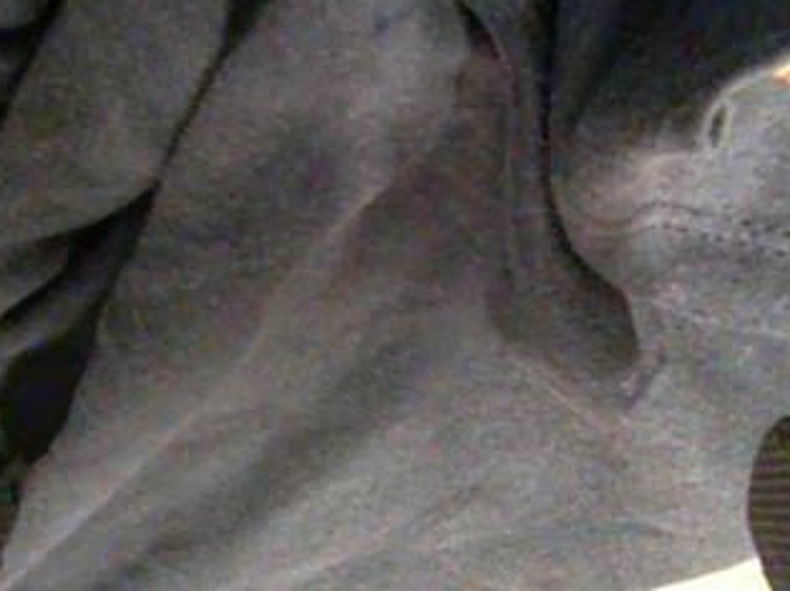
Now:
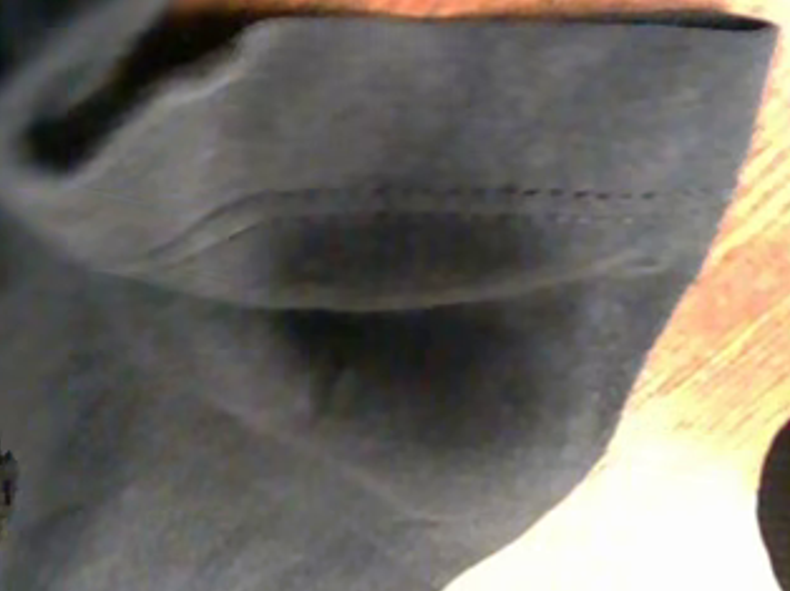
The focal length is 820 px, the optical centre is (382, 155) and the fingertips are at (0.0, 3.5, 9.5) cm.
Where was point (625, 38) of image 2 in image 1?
out of view
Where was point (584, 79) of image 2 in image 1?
out of view
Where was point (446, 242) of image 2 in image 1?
out of view
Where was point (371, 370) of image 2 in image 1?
[683, 373]
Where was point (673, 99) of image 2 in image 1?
out of view
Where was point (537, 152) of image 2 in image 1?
out of view
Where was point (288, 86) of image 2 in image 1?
[719, 121]
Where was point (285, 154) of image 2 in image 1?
[696, 174]
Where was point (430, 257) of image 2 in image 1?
[776, 290]
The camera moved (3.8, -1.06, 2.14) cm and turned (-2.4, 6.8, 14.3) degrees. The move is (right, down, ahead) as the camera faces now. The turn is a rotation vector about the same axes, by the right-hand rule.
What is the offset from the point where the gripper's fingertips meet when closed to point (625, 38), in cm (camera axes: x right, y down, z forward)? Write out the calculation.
Match in image 1: out of view, so can't triangulate
Depth by eye ≈ 9.2 cm
Right of the camera = (x - centre x) * depth / focal length = (625 - 382) * 9.2 / 820 = 2.7 cm
Down from the camera = (y - centre y) * depth / focal length = (38 - 155) * 9.2 / 820 = -1.3 cm
Offset = (right, down, depth) - fingertips = (2.7, -1.3, 9.2) - (0.0, 3.5, 9.5) = (2.7, -4.8, -0.3) cm
Would closing now pinch that exact spot? no
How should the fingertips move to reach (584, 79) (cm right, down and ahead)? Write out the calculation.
Match in image 1: out of view, so can't triangulate
Depth by eye ≈ 9.4 cm
Right of the camera = (x - centre x) * depth / focal length = (584 - 382) * 9.4 / 820 = 2.3 cm
Down from the camera = (y - centre y) * depth / focal length = (79 - 155) * 9.4 / 820 = -0.9 cm
Offset = (right, down, depth) - fingertips = (2.3, -0.9, 9.4) - (0.0, 3.5, 9.5) = (2.3, -4.4, -0.1) cm
Would closing now pinch that exact spot? no
